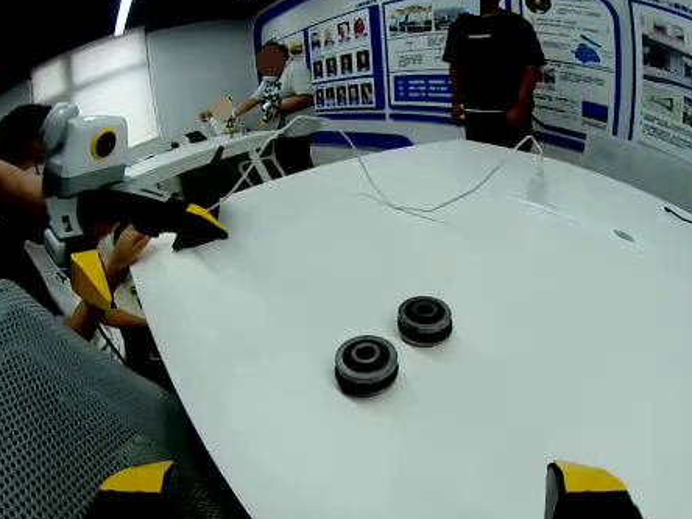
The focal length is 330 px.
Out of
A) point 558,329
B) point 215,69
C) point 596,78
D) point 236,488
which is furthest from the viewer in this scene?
point 215,69

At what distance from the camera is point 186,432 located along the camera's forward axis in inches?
7.61

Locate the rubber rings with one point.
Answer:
(368, 387)

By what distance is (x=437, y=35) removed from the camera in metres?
2.073

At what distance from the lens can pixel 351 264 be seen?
362 millimetres

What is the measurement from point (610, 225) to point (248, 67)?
4.567m

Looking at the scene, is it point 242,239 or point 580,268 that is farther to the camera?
point 242,239

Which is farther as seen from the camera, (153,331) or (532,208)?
(532,208)

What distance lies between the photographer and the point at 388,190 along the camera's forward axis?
1.957ft

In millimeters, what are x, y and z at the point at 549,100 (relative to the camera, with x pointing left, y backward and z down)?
(-1292, -1696, -1117)

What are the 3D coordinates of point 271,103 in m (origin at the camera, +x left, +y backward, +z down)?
(0.503, -2.035, -1.074)

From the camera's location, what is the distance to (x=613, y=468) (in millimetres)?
119

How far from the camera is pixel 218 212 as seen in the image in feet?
1.974

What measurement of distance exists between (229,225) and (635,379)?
566 mm

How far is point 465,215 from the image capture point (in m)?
0.471

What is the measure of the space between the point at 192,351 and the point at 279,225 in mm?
272

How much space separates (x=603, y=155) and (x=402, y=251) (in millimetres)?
932

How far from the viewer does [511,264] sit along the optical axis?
339 millimetres
